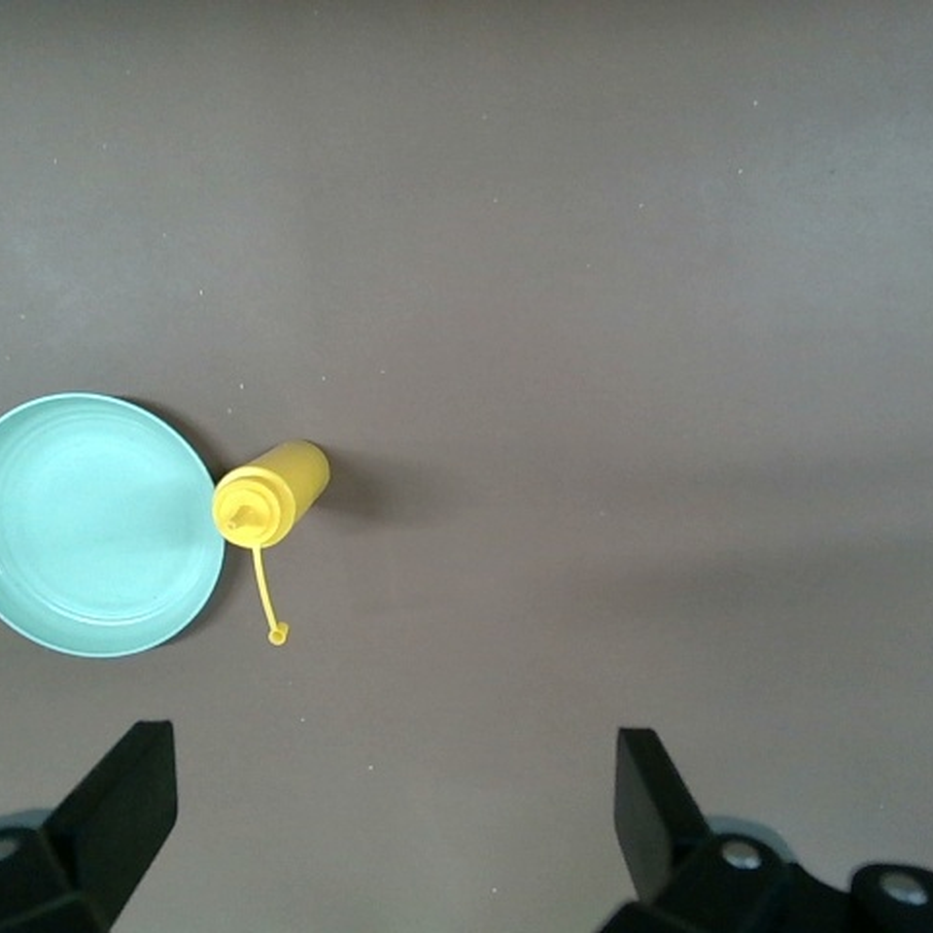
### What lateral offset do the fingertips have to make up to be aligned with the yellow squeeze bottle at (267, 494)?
I'd say 0.089m to the left.

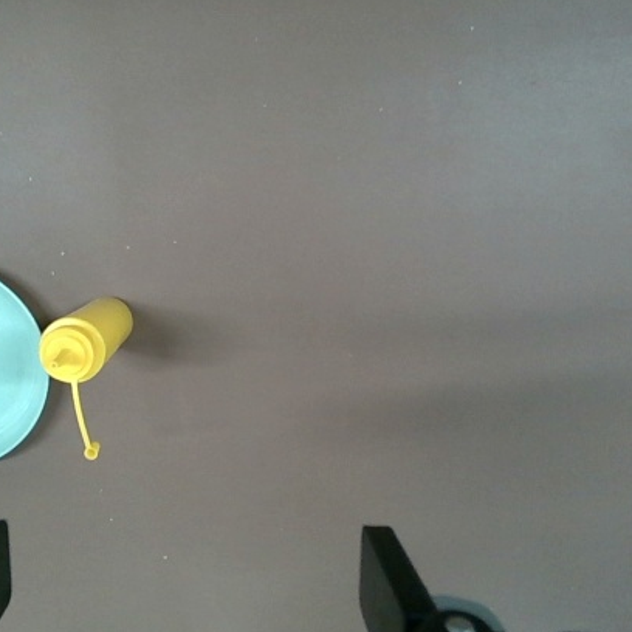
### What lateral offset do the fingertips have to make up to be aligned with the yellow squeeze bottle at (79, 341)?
I'd say 0.091m to the left.

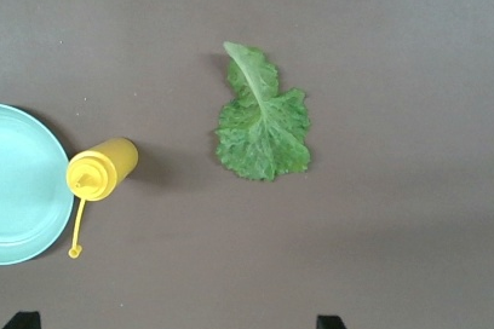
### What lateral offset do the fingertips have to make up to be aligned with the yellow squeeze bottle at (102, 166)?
I'd say 0.087m to the left.

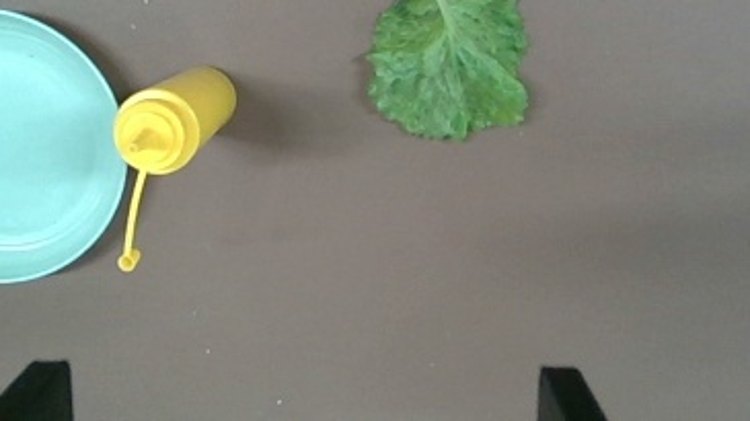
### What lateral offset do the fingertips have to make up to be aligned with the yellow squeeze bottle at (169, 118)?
I'd say 0.091m to the left.

